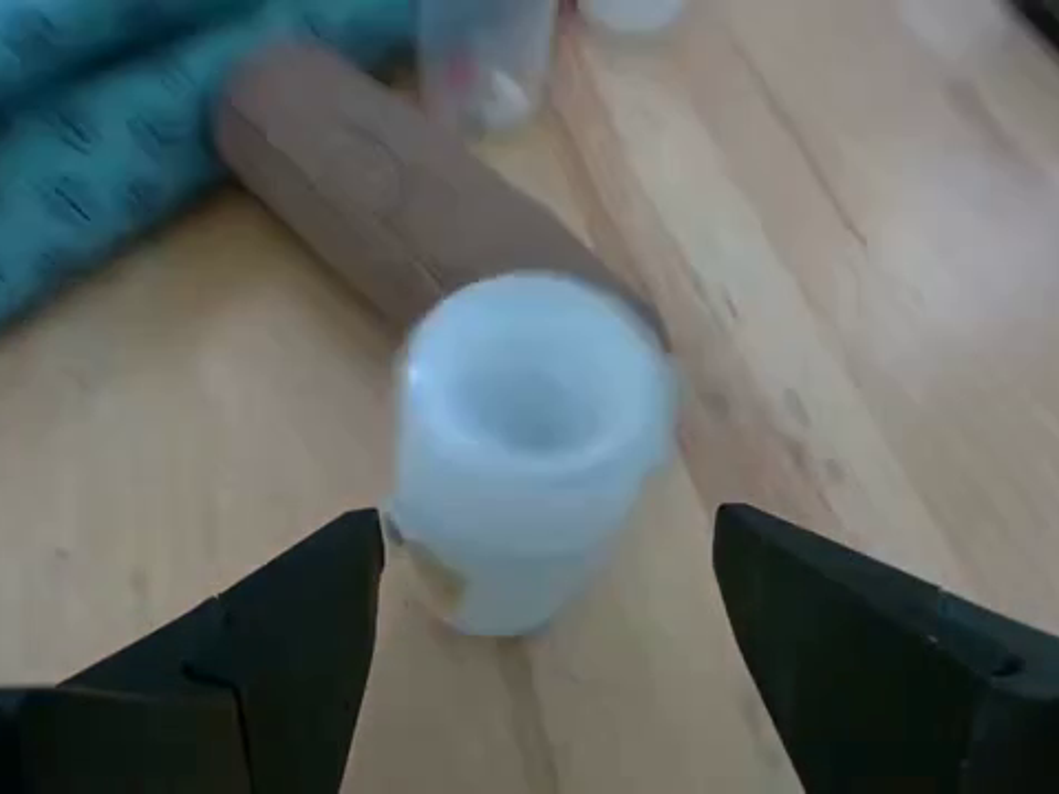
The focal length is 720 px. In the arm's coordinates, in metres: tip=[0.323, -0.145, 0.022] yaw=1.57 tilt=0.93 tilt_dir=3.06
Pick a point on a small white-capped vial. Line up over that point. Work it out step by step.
Small white-capped vial: pixel (526, 442)
Going straight down, the gripper lands at: (550, 528)
Offset right in the picture: about -0.008 m
Offset up in the picture: about 0.000 m
Picture right, in the arm's axes = (cos(yaw), sin(yaw)) = (cos(1.57), sin(1.57)) = (0.001, 1.000)
Picture up, in the arm's axes = (-sin(yaw), cos(yaw)) = (-1.000, 0.001)
Move = offset right * picture right + offset up * picture up = -0.008 * (0.001, 1.000) + 0.000 * (-1.000, 0.001) = (0.000, -0.008) m
Target = tip + move = (0.323, -0.145) + (0.000, -0.008) = (0.323, -0.153) m
Distance to move = sqrt(0.000^2 + (-0.008)^2) = 0.008 m
Already lined up (within 0.02 m)? 0.008 < 0.02, so yes
